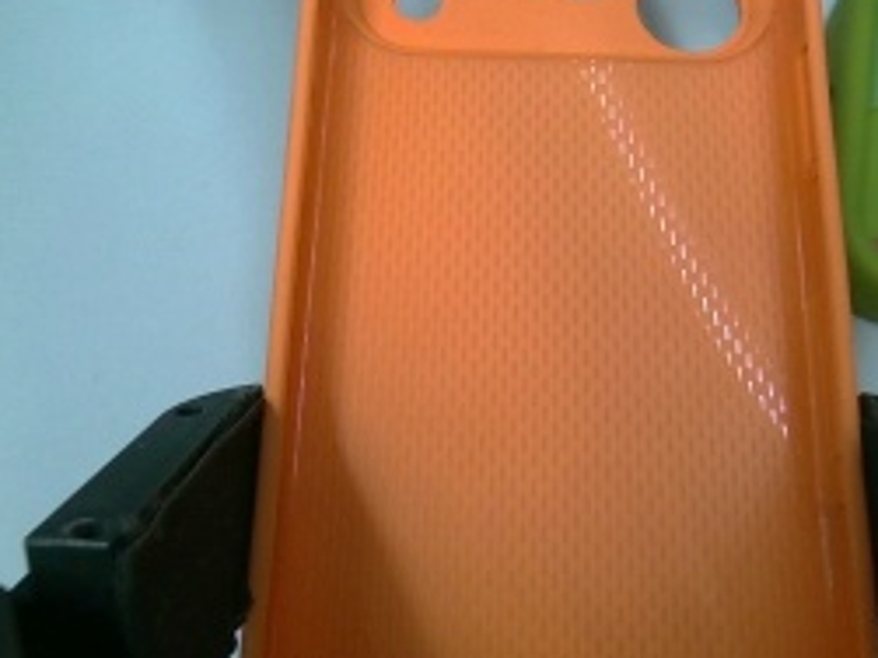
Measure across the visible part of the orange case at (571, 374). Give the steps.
True size: about 6.6 cm
Endpoints: (271, 374), (851, 374)
Apparent size = 851 - 271 = 580 px
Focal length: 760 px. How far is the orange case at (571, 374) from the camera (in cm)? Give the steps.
Distance = focal length * true size / apparent size = 760 * 6.6 / 580 = 8.6 cm
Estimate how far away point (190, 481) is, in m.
0.068
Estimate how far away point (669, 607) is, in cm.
8.5
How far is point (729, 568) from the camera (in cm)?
8.6
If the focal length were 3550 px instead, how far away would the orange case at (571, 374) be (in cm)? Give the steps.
Distance = focal length * true size / apparent size = 3550 * 6.6 / 580 = 40.4 cm
